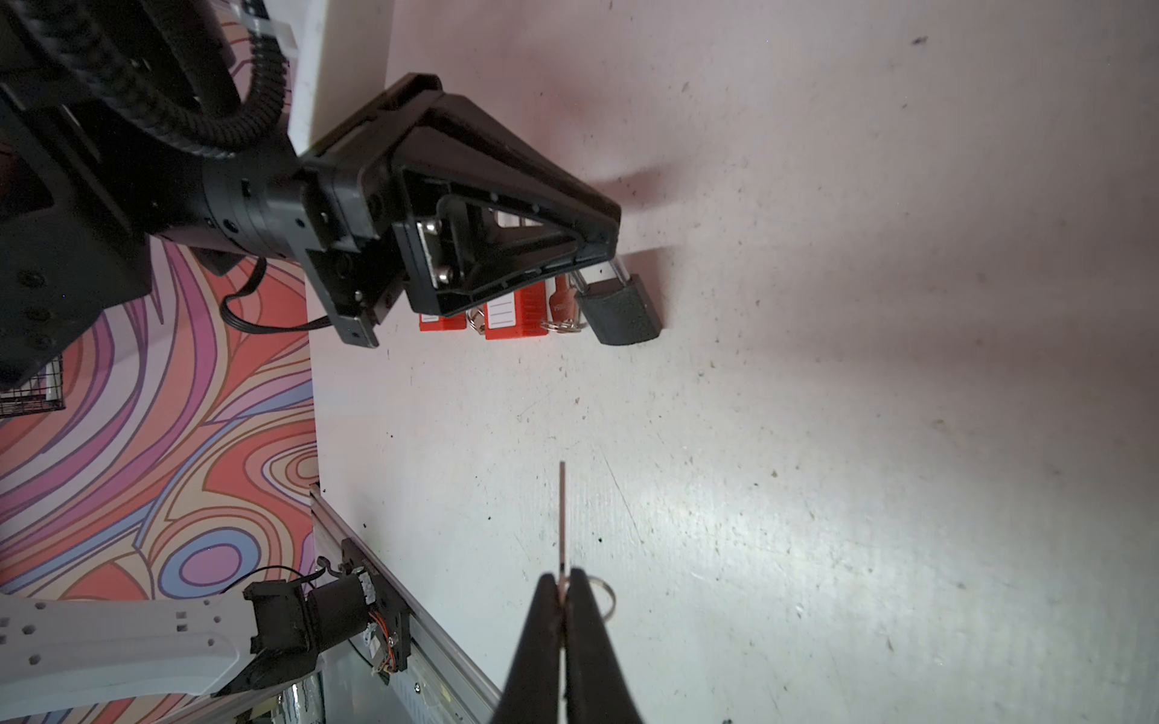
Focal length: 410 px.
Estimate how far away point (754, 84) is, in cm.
14.9
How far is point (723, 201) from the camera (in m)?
0.160
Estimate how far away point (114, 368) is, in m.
0.565
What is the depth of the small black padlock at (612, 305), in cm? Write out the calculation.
Actual size ≈ 3.0 cm
Edge pixels: (583, 314), (647, 295)
Apparent size = √((647 − 583)² + (314 − 295)²) = 67 px
Distance = focal length × actual size / apparent size = 410 × 3.0 / 67 = 18.4 cm
